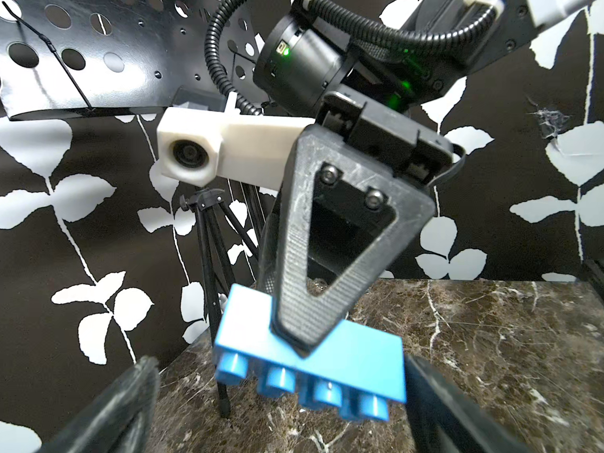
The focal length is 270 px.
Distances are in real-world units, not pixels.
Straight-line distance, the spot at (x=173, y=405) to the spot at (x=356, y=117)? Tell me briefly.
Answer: Around 53.5cm, point to point.
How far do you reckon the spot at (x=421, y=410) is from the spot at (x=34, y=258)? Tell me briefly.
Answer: Just about 55.6cm.
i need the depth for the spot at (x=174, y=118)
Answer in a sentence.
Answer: I'd say 12.8cm.
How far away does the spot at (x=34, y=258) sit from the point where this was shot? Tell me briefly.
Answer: 38.9cm from the camera.
